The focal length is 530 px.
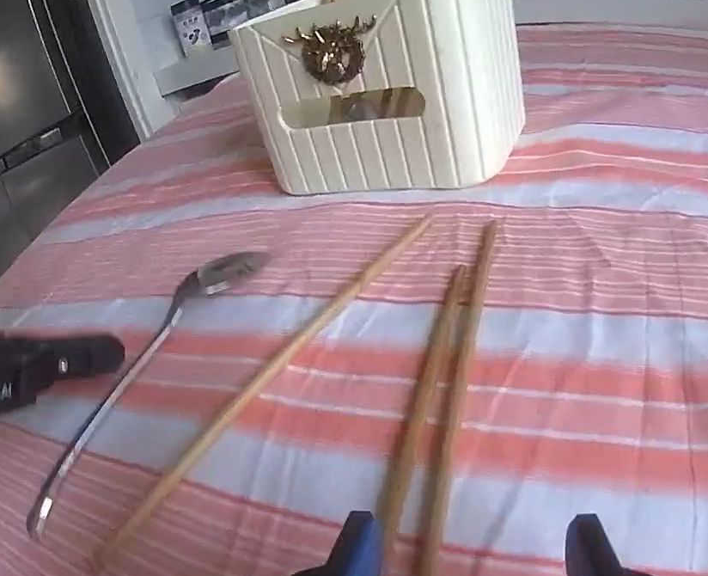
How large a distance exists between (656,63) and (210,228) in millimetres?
443

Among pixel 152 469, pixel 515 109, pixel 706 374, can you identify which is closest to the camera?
pixel 706 374

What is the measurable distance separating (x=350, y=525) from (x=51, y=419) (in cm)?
23.0

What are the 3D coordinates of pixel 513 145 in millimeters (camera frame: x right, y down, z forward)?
(102, -98, 334)

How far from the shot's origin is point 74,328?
327 millimetres

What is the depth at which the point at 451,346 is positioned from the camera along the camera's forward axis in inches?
8.19

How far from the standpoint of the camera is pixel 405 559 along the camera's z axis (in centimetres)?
14.3

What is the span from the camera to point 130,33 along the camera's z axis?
816mm

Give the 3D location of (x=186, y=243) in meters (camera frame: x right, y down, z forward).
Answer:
(-0.118, -0.034, 0.358)

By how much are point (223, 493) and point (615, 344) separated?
161 mm

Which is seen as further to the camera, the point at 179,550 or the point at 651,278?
the point at 651,278

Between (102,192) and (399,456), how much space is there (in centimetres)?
50.2

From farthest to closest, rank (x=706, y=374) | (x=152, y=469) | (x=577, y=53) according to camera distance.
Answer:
(x=577, y=53) → (x=152, y=469) → (x=706, y=374)

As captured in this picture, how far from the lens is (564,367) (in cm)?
18.3

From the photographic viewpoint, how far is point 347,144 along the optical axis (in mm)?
320

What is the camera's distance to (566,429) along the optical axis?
0.532 feet

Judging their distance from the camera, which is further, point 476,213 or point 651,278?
point 476,213

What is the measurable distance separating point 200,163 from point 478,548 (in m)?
0.439

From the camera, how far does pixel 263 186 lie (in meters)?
0.396

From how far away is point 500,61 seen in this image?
0.293 metres

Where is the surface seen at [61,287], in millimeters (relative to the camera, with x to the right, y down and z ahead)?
(-243, -11, 389)

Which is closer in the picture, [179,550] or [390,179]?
[179,550]

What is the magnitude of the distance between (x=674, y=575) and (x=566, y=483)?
46mm
